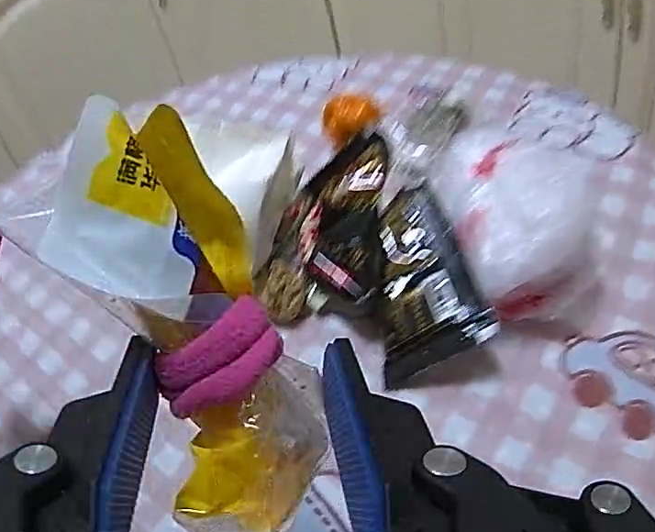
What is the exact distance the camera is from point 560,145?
30.8 centimetres

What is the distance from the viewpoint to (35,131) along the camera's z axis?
1074mm

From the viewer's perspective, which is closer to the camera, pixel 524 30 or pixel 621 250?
pixel 621 250

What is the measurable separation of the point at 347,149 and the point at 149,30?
101.5 centimetres

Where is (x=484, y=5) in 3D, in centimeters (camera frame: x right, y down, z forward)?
(29.8, -45.7, 91.9)

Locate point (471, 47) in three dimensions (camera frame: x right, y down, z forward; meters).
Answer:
(0.291, -0.414, 1.018)

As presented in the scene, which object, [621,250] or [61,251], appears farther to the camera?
[621,250]

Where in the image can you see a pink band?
(220, 360)

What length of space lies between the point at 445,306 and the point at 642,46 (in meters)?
0.710

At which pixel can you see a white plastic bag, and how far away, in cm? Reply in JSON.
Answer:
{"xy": [523, 218], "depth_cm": 22.8}

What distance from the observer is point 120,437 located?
0.085 metres

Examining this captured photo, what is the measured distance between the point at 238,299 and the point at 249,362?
0.51 inches

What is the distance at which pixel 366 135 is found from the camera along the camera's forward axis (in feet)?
0.899

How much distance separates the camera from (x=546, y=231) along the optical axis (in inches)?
8.67

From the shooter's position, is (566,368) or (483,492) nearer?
(483,492)

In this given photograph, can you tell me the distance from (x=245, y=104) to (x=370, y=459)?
356 mm

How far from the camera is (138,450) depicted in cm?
9.3

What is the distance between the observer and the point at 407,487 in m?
0.080

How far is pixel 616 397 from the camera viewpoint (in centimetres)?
20.9
